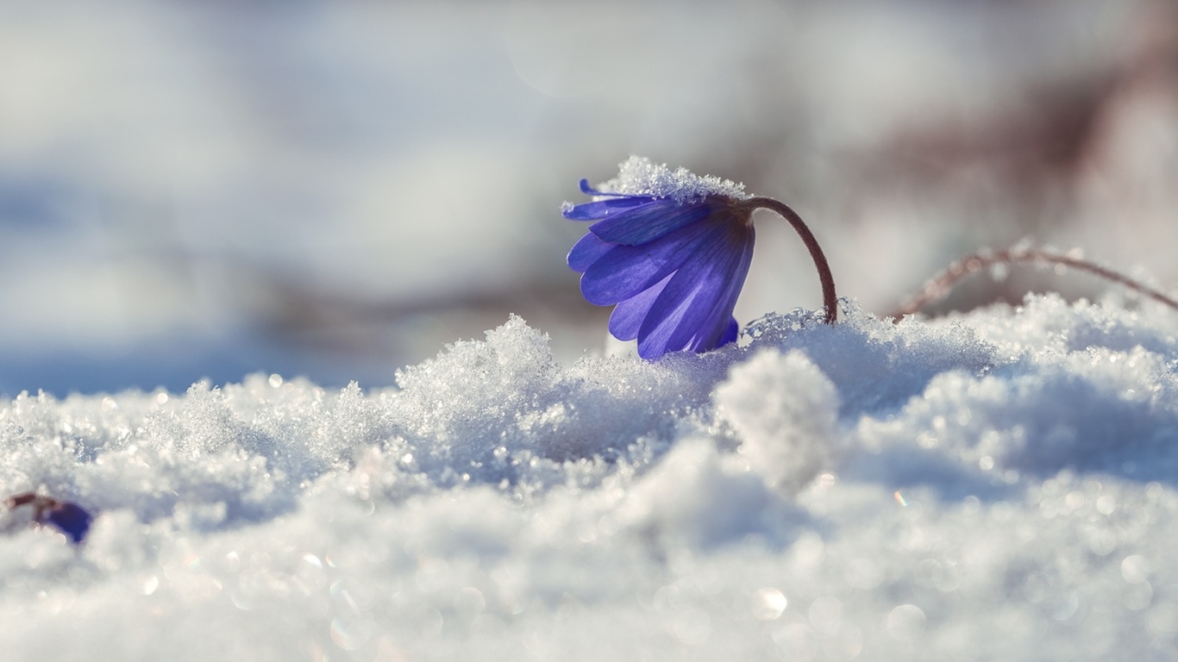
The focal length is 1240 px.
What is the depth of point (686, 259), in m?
0.119
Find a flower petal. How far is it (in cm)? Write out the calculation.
Position in the image: (644, 263)
Endpoints: (581, 292), (723, 225)
Span in the image = √((723 − 581)² + (292 − 225)²) = 157 px
Actual span ≈ 1.5 cm
Depth = focal length × actual span ÷ span in the image = 1240 × 1.5 ÷ 157 = 11.8 cm
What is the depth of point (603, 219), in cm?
11.6
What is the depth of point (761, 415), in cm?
9.1
